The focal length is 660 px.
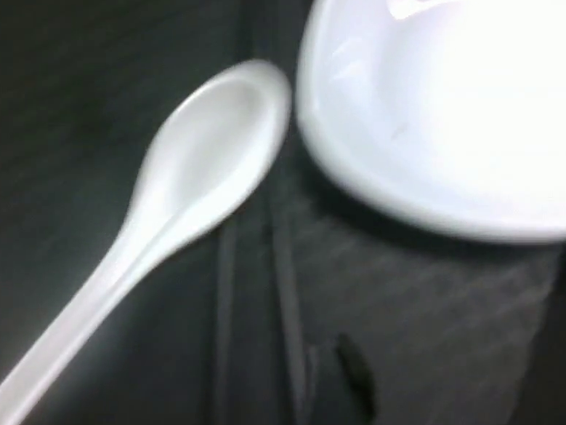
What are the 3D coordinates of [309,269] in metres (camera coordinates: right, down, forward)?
(0.010, 0.022, 0.253)

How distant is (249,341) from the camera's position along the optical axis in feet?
0.813

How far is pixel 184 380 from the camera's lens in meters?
0.245

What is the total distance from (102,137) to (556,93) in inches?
6.98

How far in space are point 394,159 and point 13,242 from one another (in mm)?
154

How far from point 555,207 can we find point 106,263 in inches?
6.44

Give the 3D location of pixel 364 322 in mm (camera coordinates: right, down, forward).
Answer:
(30, 41, 248)

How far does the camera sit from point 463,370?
0.800ft

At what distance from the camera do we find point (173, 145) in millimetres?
259

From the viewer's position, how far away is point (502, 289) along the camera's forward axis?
0.819 feet

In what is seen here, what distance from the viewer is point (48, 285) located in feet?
0.837

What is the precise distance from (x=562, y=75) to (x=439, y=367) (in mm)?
118

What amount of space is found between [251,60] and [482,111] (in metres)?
0.093

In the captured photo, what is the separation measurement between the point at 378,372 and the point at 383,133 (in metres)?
0.089

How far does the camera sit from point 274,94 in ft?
0.877

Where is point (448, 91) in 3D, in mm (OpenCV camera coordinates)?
(63, -46, 261)

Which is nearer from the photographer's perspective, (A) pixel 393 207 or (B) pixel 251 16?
(A) pixel 393 207

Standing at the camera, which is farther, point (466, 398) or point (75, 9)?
point (75, 9)

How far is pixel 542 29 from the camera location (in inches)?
10.40

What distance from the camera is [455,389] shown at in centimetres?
24.2

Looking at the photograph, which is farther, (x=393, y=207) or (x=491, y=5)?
(x=491, y=5)
